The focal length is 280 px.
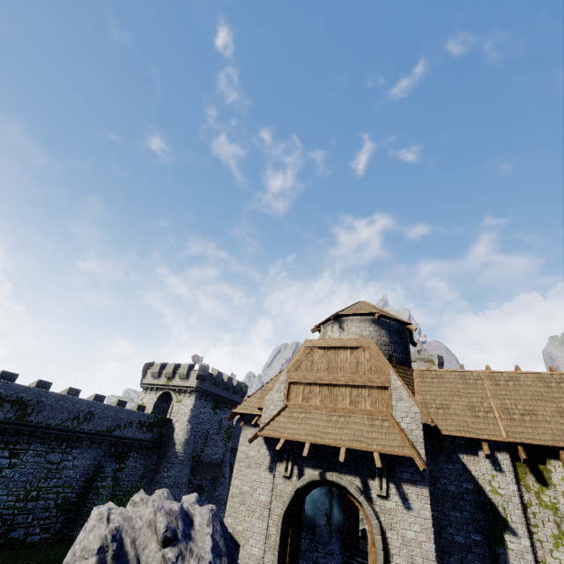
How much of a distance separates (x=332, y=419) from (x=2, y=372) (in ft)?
97.0

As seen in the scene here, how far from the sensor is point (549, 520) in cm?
956

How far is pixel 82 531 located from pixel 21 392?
18.7m

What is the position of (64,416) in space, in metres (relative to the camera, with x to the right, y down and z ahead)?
(-18.98, 11.74, 24.64)

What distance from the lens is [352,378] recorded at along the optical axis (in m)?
11.7

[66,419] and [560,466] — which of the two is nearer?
[560,466]

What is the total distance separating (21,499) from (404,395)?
30059mm

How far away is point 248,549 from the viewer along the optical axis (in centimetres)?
1002

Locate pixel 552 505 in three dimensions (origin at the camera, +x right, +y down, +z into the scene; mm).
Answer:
(9301, 7693, 9711)

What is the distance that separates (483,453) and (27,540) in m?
32.7

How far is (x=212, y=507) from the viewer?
11.9 metres

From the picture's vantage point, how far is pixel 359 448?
31.5ft

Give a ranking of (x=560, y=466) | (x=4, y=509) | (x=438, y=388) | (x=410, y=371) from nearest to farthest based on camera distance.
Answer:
(x=560, y=466), (x=438, y=388), (x=410, y=371), (x=4, y=509)

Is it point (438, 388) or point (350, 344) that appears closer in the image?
point (350, 344)

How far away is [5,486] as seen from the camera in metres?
21.2

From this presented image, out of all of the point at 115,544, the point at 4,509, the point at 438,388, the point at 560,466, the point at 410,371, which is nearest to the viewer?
the point at 115,544

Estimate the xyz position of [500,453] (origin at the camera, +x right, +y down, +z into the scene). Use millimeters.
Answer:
(8348, 6534, 10750)

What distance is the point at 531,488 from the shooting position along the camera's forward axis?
10102 mm

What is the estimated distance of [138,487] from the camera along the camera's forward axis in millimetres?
30469

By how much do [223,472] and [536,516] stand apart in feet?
122

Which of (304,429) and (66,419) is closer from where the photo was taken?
(304,429)

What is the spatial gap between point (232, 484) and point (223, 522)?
2.03 metres

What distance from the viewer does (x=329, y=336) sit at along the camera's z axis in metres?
17.2
